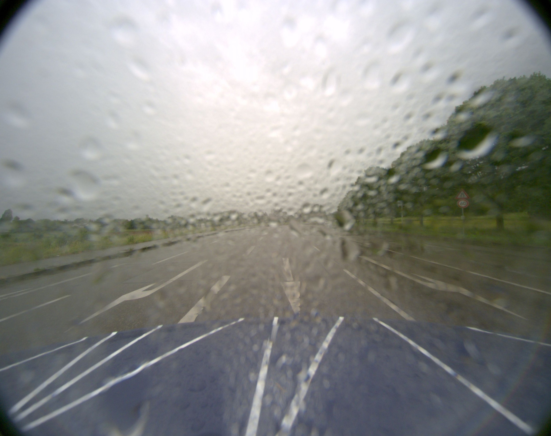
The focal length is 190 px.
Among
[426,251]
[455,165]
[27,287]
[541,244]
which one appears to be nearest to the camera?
[27,287]

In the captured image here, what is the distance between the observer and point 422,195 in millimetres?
23567

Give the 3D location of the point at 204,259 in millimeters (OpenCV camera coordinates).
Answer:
(-3231, 1742, 8648)

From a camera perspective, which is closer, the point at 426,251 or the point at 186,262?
the point at 186,262

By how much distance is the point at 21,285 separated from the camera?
19.6ft

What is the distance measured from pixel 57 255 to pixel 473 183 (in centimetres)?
2860

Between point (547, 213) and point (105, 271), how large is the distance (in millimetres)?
61213

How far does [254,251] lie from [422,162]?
22.9 metres

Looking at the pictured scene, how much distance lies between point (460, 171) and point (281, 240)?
49.2ft

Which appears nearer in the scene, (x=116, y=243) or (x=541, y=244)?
(x=541, y=244)

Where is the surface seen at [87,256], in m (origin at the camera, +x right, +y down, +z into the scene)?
(-9.60, 1.85, 9.83)

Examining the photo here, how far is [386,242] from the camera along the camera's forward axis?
13.3m

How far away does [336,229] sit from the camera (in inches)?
1212

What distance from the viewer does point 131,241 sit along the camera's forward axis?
13874mm

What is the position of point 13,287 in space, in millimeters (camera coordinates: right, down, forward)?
(-7902, 2017, 5813)

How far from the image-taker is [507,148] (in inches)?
492

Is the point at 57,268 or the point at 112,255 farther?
the point at 112,255

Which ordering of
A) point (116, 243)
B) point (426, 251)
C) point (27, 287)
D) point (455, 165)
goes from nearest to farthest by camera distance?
point (27, 287), point (116, 243), point (455, 165), point (426, 251)

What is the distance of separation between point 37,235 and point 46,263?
103m

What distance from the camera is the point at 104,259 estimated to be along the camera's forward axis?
9022mm

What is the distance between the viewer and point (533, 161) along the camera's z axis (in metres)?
13.5

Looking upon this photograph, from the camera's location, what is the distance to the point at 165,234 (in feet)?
67.2

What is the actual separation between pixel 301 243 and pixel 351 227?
23933mm
